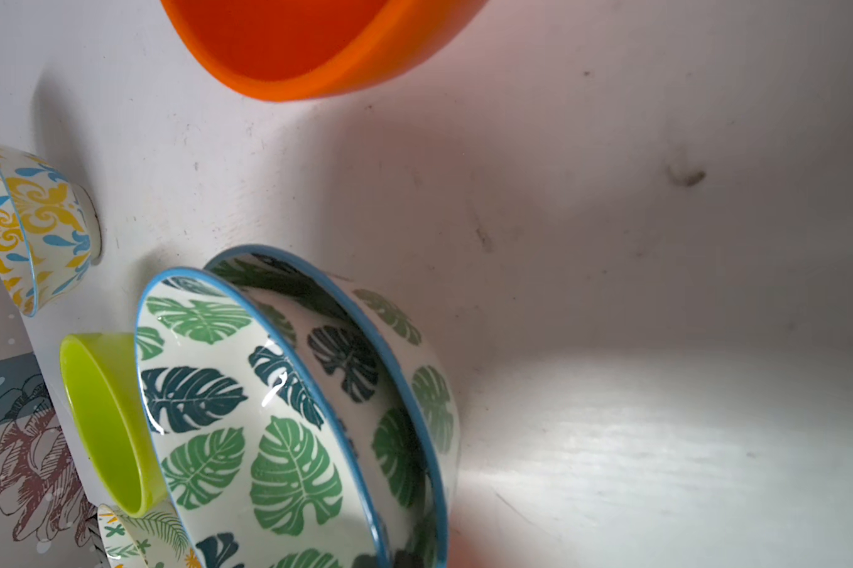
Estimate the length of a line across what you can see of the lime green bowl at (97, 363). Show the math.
Actual size ≈ 10.4 cm
Edge pixels: (92, 333), (133, 516)
Apparent size = √((133 - 92)² + (516 - 333)²) = 188 px
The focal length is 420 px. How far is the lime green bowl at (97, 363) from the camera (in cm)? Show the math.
Distance from the camera = focal length · actual size / apparent size = 420 · 10.4 / 188 = 23.2 cm
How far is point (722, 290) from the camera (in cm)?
9.9
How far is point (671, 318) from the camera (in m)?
0.107
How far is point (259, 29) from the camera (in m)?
0.109
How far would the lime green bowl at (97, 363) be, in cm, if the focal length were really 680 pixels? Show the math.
Distance from the camera = focal length · actual size / apparent size = 680 · 10.4 / 188 = 37.6 cm
